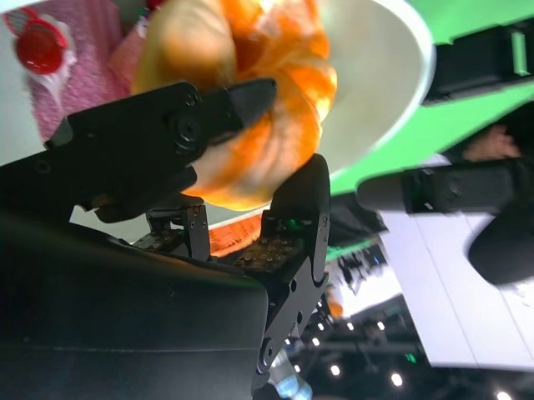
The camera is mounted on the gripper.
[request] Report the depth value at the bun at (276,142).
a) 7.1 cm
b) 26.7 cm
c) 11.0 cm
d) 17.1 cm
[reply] c
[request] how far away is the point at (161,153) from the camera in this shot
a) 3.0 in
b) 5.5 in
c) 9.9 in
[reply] a
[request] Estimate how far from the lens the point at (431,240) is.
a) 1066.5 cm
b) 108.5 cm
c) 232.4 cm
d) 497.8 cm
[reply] c
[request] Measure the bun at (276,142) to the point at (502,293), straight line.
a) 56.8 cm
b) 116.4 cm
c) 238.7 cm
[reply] c
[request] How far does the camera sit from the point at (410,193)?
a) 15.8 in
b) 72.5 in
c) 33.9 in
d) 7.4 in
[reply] d
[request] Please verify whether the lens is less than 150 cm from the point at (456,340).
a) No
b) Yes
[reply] a
